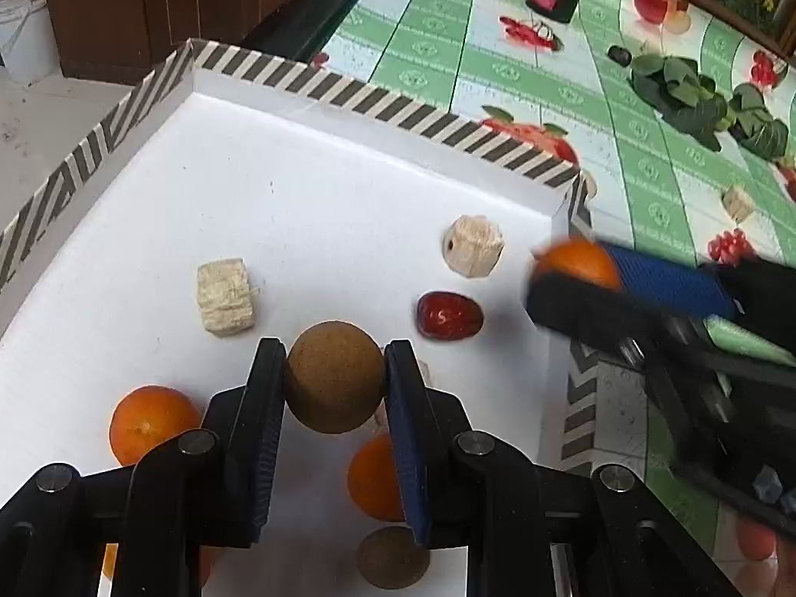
A person facing toward the camera: which side of the red date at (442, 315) is the orange at (152, 414) on for them, left or right?
Answer: right
Would light from a torch held at the red date have to travel left or right across the picture to reach the orange at (152, 414)?
Answer: left
